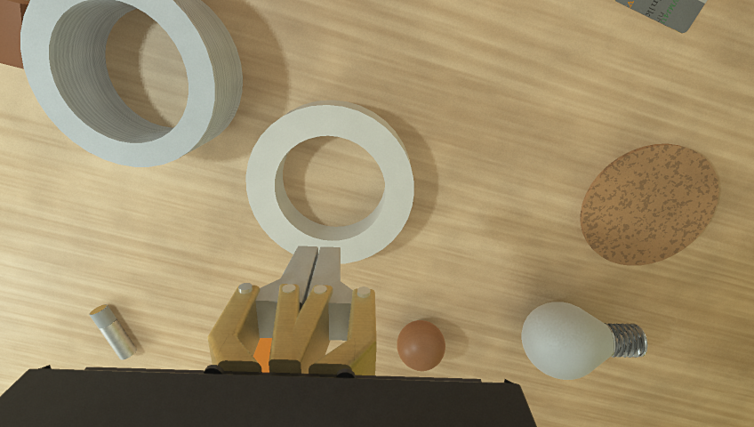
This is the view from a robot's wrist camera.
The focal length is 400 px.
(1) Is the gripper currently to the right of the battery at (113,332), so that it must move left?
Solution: yes
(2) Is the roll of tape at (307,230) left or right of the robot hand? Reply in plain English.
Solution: Aligning the TCP with the roll of tape at (307,230) requires a shift to the left.
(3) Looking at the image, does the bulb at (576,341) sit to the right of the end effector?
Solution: yes
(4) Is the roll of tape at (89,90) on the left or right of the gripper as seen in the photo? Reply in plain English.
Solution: Relative to the gripper, the roll of tape at (89,90) is on the left.
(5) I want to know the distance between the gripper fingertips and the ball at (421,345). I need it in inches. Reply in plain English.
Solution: The ball at (421,345) lies roughly 6.6 in from the fingertips.
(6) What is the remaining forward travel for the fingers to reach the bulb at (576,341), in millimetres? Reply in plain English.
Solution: To be level with the bulb at (576,341), the gripper must still advance 72 mm.
